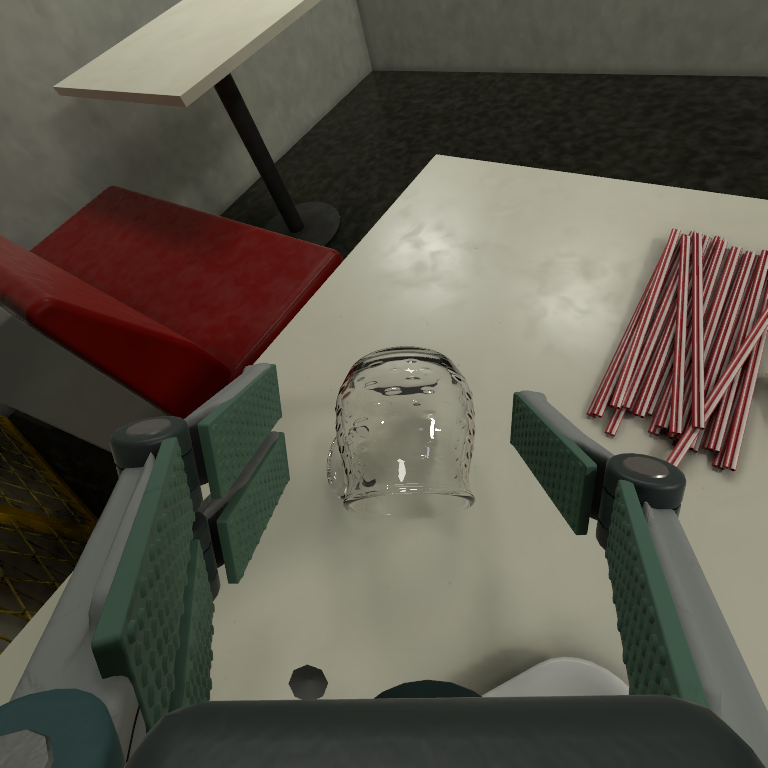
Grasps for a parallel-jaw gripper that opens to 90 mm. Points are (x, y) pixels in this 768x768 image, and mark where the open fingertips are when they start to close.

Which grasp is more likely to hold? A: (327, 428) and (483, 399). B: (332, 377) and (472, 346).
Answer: A

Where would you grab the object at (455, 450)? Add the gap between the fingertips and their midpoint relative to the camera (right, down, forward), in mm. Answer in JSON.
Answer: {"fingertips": [[325, 440], [487, 422]], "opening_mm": 90, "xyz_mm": [11, 26, 218]}

